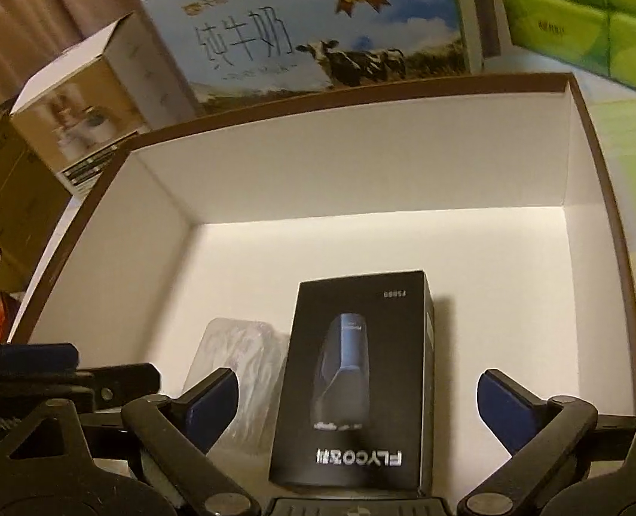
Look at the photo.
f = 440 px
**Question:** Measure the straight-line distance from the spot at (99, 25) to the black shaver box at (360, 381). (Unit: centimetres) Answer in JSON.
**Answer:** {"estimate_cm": 144.1}

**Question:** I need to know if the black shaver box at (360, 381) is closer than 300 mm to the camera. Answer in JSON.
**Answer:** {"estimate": true}

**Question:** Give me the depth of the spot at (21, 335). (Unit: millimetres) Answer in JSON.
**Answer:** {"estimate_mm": 250}

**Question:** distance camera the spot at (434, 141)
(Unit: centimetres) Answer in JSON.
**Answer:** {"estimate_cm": 27.7}

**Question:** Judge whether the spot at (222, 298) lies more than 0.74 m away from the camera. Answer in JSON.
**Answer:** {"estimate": false}

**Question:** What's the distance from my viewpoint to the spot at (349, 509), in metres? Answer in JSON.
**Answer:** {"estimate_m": 0.055}

